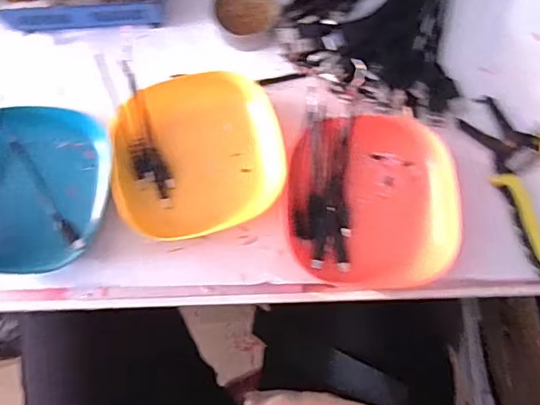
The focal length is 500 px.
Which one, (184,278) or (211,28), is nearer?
(184,278)

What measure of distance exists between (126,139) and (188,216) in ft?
0.282

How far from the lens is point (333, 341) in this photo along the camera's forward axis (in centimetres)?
47.9

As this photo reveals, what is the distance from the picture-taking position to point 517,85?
1.448ft

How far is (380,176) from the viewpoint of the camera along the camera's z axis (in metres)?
0.435

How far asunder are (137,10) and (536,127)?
381mm

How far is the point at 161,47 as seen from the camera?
1.531ft

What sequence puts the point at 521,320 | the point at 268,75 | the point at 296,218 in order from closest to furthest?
the point at 296,218 < the point at 268,75 < the point at 521,320

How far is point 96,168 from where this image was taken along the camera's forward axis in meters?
0.445

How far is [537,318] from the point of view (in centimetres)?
56.4

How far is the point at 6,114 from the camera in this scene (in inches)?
17.27

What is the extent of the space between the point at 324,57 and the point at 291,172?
11.0cm

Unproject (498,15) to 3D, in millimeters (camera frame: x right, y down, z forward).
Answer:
(220, -181, 453)

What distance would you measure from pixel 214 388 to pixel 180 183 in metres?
0.244

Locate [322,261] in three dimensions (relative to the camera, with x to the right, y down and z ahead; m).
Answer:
(0.043, 0.046, 0.411)

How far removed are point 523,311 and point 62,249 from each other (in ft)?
1.611

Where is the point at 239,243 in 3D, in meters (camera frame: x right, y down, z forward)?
(-0.025, 0.032, 0.425)

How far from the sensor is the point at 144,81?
0.460 meters

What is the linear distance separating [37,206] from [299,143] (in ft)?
0.750

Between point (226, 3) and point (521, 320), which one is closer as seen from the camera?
point (226, 3)

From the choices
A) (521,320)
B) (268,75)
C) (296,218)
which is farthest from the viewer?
(521,320)

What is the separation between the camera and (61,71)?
0.482 meters
